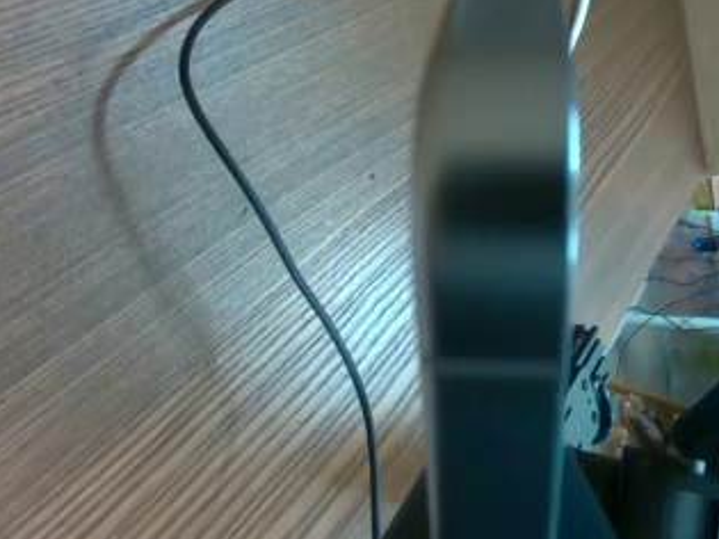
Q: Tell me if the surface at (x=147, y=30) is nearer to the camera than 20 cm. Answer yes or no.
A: No
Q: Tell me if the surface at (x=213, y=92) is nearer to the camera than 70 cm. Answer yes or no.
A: Yes
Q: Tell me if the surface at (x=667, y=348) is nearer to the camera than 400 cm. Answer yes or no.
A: Yes
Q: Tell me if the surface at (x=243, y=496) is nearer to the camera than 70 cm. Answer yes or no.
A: Yes
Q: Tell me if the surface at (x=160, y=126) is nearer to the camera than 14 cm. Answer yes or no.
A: No
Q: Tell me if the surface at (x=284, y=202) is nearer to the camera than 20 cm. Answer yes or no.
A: No
